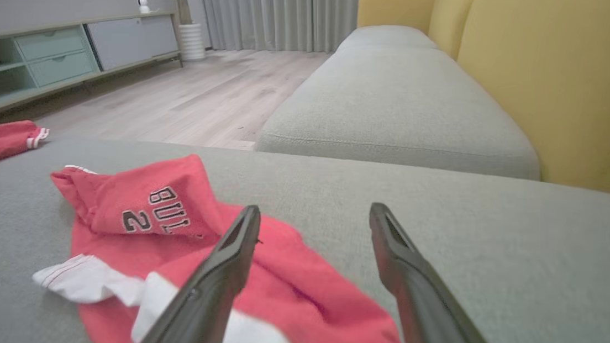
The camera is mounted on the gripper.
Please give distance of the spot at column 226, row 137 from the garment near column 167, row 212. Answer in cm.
As the crow flies, the spot at column 226, row 137 to the garment near column 167, row 212 is 121.5 centimetres.

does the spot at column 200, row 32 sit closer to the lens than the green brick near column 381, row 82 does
I can't spot any green brick.

